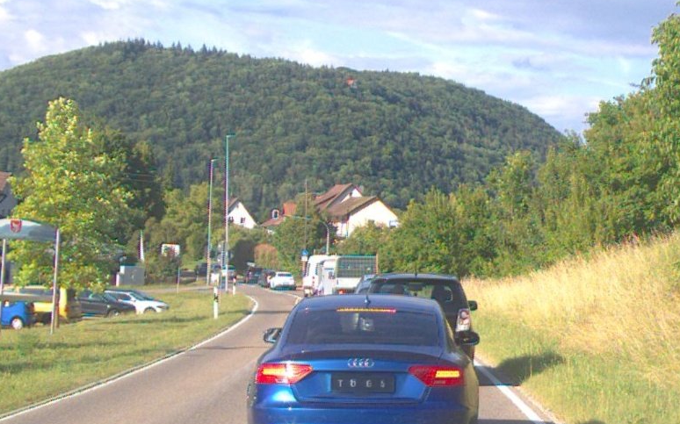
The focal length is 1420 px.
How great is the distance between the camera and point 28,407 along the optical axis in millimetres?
17773

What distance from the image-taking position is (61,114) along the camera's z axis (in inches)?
2102

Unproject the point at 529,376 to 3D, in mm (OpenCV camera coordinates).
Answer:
(2927, 2431, 21772)

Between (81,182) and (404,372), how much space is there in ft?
147

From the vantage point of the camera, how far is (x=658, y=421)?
13.5m

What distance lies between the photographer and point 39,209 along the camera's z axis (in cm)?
5306

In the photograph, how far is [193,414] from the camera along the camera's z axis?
16227mm

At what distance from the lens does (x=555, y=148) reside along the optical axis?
57.4 meters

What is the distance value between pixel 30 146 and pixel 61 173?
1854 millimetres

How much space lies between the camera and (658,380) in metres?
17.0

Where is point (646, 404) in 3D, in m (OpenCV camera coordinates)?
(3.28, 1.97, 14.96)

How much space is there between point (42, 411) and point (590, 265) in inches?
1058

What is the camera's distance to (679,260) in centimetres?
3573

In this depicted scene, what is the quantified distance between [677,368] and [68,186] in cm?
3536

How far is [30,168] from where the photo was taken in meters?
54.1

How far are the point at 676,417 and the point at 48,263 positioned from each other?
42962mm

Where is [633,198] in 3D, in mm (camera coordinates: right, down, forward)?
(11932, -550, 56877)

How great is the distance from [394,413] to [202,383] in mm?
10931
